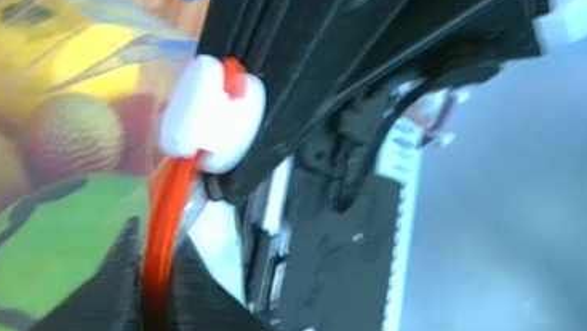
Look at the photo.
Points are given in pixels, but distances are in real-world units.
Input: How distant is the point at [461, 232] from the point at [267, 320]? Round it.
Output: 21 cm.
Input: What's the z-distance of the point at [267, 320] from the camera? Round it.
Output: 44 cm.
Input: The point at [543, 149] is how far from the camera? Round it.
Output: 67 cm.
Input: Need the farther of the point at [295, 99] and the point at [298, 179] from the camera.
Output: The point at [298, 179].
